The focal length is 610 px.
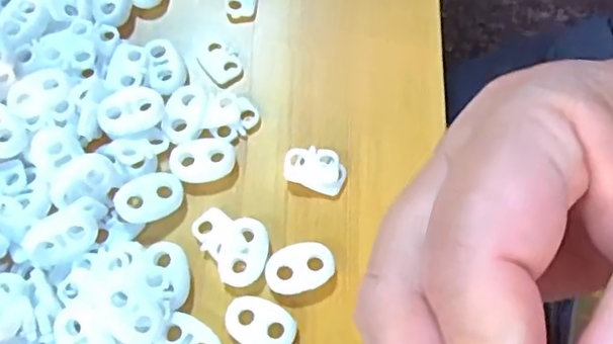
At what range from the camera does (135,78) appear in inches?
8.47

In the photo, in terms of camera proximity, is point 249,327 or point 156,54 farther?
point 156,54

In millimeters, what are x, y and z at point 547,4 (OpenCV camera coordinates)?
(339, -235, 853)

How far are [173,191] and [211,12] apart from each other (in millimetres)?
73

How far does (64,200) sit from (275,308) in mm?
76

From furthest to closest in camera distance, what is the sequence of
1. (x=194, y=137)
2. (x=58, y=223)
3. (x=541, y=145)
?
1. (x=194, y=137)
2. (x=58, y=223)
3. (x=541, y=145)

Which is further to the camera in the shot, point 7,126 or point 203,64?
point 203,64

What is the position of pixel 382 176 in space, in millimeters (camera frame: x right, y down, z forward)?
(27, 2, 212)

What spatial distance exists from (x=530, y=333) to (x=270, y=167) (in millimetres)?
127

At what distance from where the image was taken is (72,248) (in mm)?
190

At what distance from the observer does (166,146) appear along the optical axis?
20.9 cm

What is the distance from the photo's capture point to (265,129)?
0.218 meters

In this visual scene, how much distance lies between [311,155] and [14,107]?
101mm

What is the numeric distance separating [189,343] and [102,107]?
8.4 cm

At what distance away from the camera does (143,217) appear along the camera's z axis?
0.654 ft

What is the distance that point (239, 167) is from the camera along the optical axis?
212 mm

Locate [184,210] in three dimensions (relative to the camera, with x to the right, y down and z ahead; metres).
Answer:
(-0.041, 0.013, 0.206)

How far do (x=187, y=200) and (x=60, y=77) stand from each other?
0.061m

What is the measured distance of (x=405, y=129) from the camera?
0.717 ft

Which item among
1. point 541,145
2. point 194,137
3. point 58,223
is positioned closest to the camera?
point 541,145

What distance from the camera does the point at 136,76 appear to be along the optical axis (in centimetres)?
21.6

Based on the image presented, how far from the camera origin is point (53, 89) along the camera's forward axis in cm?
20.6

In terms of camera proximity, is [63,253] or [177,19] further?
[177,19]
